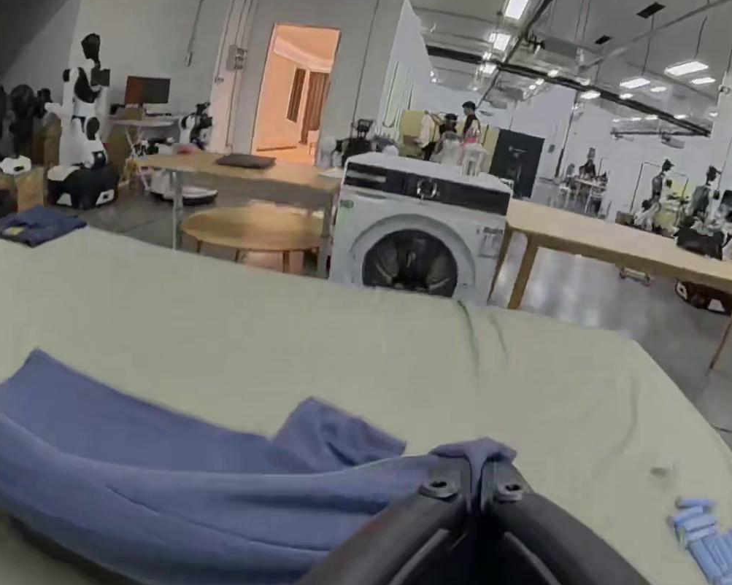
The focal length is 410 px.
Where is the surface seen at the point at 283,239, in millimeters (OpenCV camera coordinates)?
(-369, -228, 1822)

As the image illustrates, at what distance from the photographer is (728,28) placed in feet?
13.168

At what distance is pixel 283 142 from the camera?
263.39 inches

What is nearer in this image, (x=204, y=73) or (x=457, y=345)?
(x=457, y=345)

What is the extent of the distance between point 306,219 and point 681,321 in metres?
3.017

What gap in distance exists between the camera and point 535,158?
279.96 inches

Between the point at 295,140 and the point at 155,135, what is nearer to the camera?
the point at 155,135

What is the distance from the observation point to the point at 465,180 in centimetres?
134.1

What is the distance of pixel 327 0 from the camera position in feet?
17.546

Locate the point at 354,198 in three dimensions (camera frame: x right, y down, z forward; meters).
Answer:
(-0.046, -0.318, 1.406)

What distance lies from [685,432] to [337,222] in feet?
4.005

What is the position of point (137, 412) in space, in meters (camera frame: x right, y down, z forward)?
(-0.315, 0.156, 0.505)

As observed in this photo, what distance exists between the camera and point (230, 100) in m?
5.903

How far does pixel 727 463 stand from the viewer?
0.477 metres

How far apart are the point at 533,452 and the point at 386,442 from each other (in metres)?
0.220

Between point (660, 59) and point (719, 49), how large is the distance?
1.420 metres

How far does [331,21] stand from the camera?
5.463m

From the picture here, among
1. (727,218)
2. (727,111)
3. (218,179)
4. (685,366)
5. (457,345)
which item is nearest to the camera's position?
(457,345)

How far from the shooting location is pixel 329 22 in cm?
547.0

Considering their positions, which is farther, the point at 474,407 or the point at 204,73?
the point at 204,73

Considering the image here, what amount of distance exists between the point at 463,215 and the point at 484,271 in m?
0.220

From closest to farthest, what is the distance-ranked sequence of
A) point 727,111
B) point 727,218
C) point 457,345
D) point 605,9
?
1. point 457,345
2. point 727,218
3. point 727,111
4. point 605,9

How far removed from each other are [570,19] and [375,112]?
500.0cm
